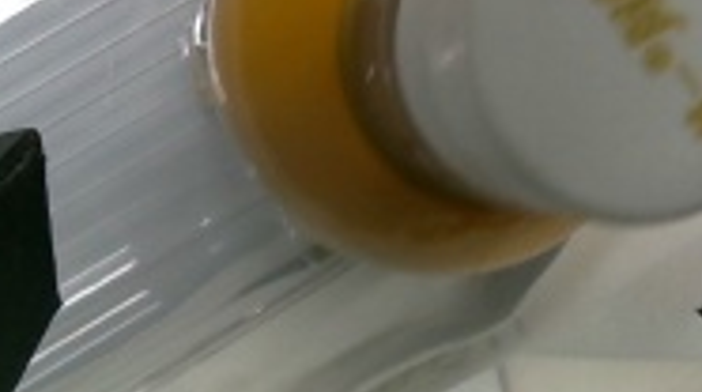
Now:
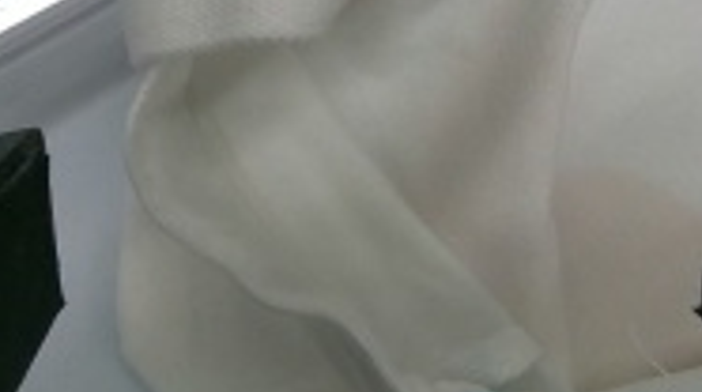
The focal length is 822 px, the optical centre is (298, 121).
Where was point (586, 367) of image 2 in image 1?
out of view
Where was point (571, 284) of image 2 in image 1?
out of view
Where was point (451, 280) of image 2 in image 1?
out of view
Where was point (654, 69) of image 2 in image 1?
out of view
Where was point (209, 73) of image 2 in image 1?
out of view
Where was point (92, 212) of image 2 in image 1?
out of view
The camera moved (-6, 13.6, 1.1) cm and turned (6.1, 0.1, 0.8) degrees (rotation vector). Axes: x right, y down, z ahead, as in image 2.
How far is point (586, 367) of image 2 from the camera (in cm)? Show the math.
Match in image 1: out of view, so can't triangulate
Estimated depth ~ 21.3 cm
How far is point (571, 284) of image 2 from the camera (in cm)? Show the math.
Match in image 1: out of view, so can't triangulate
Estimated depth ~ 21.4 cm
